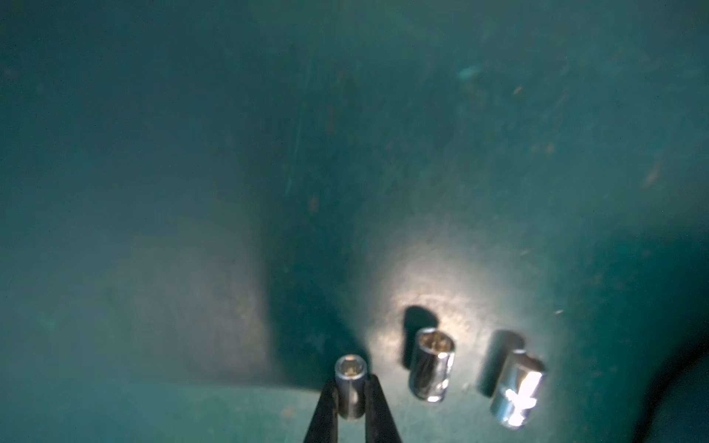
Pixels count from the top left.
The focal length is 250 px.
Report the depth value at the surface at column 414, row 341. [inches]
=> 3in
What is the true 3D distance from the surface at column 467, row 112 to the surface at column 414, row 341 in inches?
=> 3in
what's the real distance the surface at column 452, row 196 to the small chrome socket seen at column 349, row 397
[inches]
=> 3in
What distance separates the surface at column 467, row 112 from the camera in inches?
=> 3in
